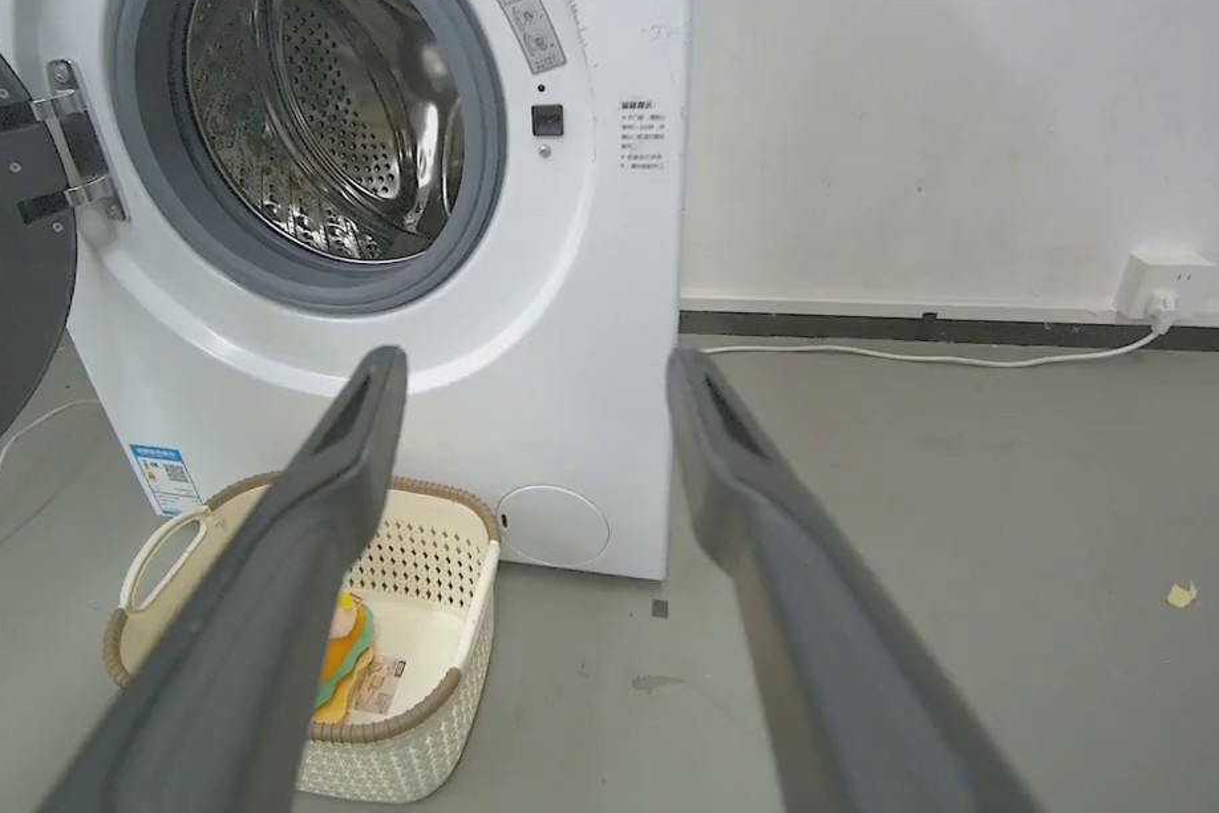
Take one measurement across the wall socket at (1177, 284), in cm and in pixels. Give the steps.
Physical size ~ 11.9 cm
Edge pixels: (1120, 284), (1211, 284)
Size in the image = 1211 - 1120 = 91 px
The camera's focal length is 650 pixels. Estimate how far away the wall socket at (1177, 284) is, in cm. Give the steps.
Distance from the camera = focal length * physical size / size in the image = 650 * 11.9 / 91 = 85.0 cm
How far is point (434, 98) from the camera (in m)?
0.857
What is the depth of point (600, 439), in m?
0.577
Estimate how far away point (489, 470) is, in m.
0.626
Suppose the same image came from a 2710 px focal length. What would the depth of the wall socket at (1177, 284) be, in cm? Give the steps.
Distance from the camera = focal length * physical size / size in the image = 2710 * 11.9 / 91 = 354.4 cm
